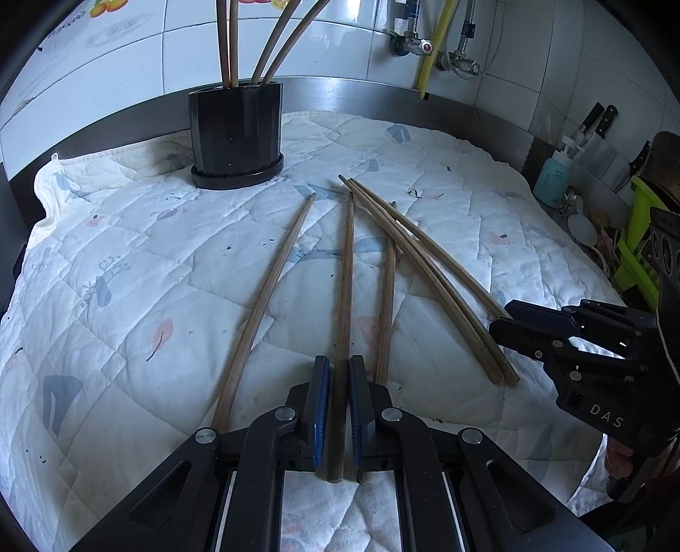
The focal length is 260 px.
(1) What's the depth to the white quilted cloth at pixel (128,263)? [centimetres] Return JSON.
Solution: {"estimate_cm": 15.8}
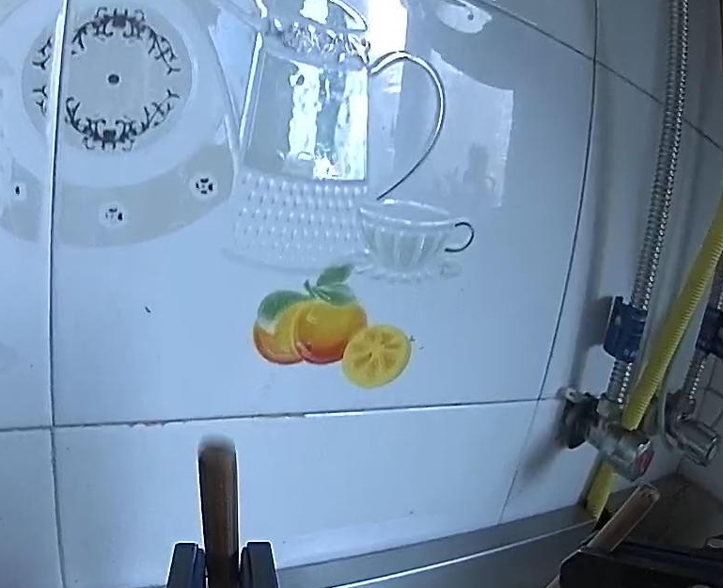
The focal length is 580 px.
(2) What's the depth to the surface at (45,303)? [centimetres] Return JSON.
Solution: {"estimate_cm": 23.0}
